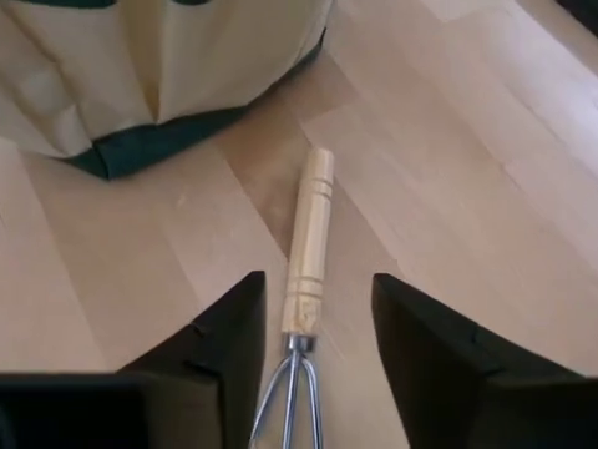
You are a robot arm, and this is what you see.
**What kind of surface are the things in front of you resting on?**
They are resting on a light wooden surface with visible plank joins.

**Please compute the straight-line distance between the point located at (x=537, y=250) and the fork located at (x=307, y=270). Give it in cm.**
13.0 centimetres

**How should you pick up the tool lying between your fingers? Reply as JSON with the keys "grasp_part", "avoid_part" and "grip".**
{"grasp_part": "wooden handle", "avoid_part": "metal prongs", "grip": "firm, closing across the handle's width"}

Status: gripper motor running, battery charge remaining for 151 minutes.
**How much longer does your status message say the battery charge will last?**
151 minutes

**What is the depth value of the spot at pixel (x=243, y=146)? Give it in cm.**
22.4 centimetres

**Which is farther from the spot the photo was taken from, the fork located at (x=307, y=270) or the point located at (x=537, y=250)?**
the point located at (x=537, y=250)

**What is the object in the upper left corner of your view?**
It is a cream fabric item with dark green trim, possibly a bag.

